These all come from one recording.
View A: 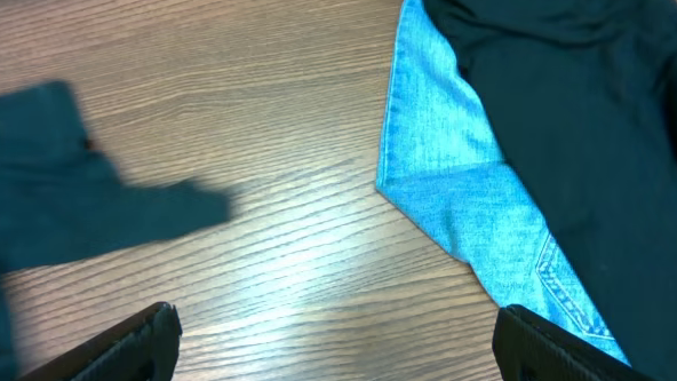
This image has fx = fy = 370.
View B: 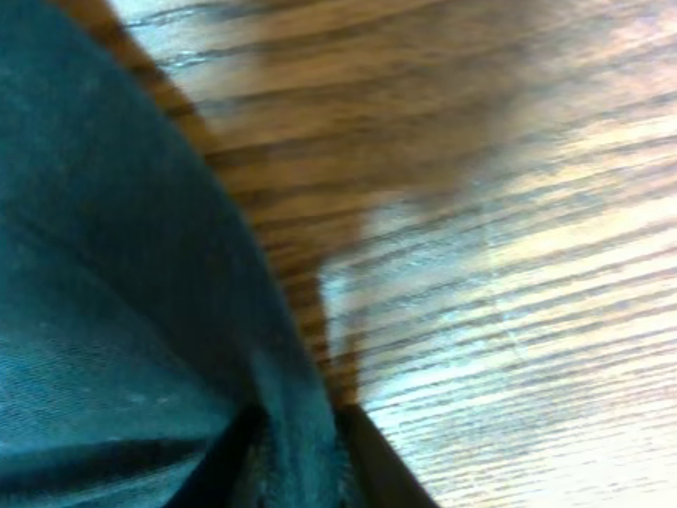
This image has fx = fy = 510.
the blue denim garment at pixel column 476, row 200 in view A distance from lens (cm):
33
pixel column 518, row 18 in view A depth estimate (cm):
35
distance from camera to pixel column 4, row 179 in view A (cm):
34
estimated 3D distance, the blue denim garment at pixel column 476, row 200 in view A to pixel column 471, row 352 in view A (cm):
13
